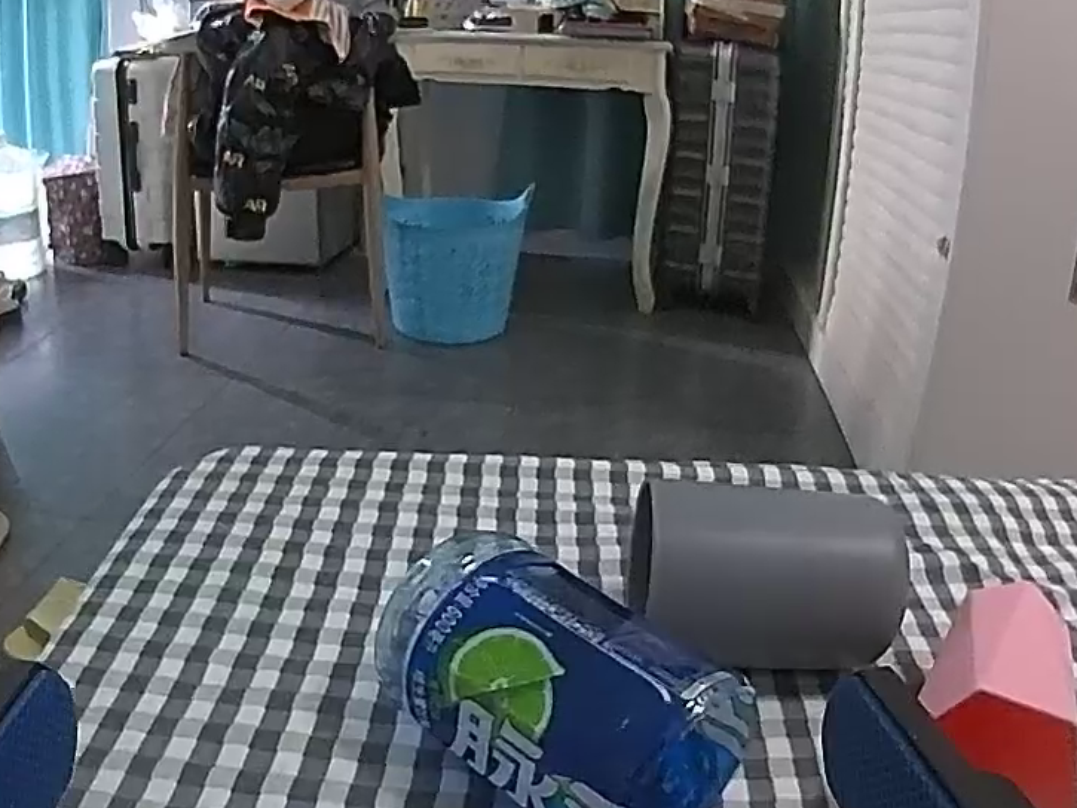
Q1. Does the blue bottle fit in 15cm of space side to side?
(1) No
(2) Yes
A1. (2)

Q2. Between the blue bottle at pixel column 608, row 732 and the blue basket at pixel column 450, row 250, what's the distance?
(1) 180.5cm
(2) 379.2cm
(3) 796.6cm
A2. (1)

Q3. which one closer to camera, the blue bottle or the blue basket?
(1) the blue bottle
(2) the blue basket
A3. (1)

